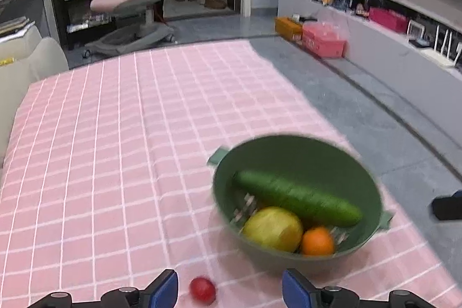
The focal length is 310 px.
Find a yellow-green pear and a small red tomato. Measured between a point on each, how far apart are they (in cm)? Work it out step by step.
Yellow-green pear: pixel (272, 228), depth ~ 32.5 cm
Small red tomato: pixel (203, 289), depth ~ 31.6 cm
Offset across the image ~ 9.7 cm
Depth offset = 32.5 - 31.6 = 0.9 cm
Distance = sqrt(offset across the image**2 + depth offset**2) = sqrt(9.7**2 + 0.9**2) = 9.7 cm
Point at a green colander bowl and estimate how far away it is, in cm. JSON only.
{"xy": [366, 173], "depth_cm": 35.8}
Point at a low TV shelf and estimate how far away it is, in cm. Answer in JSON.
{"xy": [399, 53], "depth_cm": 142.2}
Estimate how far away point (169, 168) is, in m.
0.47
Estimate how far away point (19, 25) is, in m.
1.00
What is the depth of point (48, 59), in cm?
103.1
